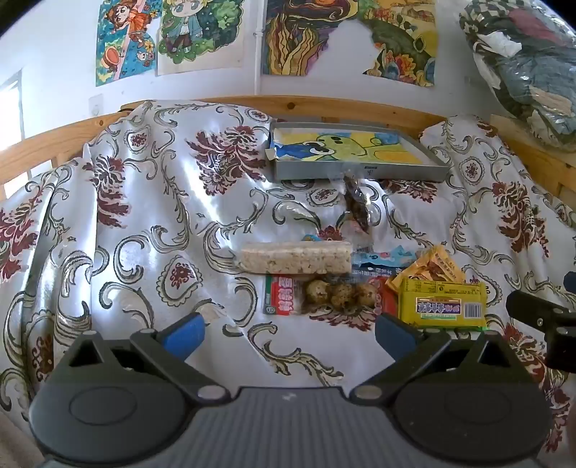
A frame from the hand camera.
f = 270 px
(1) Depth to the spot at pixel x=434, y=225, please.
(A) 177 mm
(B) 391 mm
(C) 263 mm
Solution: B
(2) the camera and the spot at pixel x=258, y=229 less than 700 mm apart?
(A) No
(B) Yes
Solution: B
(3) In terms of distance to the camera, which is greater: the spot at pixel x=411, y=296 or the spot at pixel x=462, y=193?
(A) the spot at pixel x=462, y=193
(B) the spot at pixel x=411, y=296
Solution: A
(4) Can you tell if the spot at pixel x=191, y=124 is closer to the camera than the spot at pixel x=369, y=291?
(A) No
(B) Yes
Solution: A
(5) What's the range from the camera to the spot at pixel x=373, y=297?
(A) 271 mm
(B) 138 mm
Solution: A
